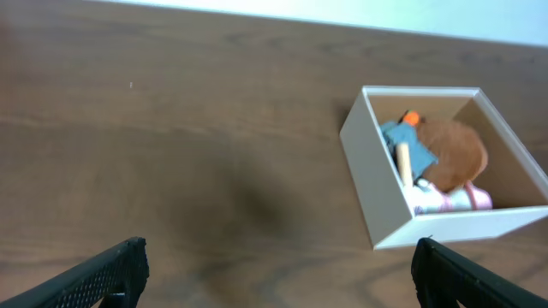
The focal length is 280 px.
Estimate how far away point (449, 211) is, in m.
0.348
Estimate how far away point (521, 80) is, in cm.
60.9
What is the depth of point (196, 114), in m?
0.440
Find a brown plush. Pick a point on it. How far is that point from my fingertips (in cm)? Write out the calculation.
Where the fingertips would meet: at (273, 253), depth ≈ 9.5 cm
Brown plush: at (449, 138), depth ≈ 36.0 cm
Forward = object depth - fingertip depth = 36.0 - 9.5 = 26.5 cm
Right of the fingertips ≈ 22.7 cm
Down from the fingertips ≈ -5.5 cm
Straight-line distance = sqrt(forward^2 + right^2 + down^2) = sqrt(26.5^2 + 22.7^2 + (-5.5)^2) = 35.3 cm
